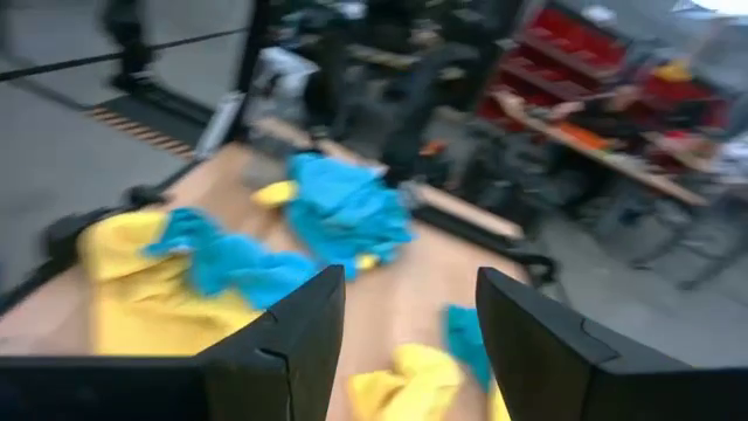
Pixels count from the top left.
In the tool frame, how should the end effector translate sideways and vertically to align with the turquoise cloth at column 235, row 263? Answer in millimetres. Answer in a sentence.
Move the gripper 199 mm to the left and 184 mm down.
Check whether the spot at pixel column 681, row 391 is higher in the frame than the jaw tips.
No.
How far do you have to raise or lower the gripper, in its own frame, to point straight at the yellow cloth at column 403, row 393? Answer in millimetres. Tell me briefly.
Move 306 mm down.
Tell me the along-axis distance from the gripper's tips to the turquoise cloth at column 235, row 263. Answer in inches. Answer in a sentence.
Counting only the direction the gripper points, the turquoise cloth at column 235, row 263 is ahead of the jaw tips by 13.7 in.
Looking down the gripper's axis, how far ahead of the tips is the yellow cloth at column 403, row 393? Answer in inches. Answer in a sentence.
The forward distance from the fingertips along the gripper's axis to the yellow cloth at column 403, row 393 is 9.9 in.
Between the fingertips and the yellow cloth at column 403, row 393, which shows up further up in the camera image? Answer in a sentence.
In the camera image, the fingertips appear further up.
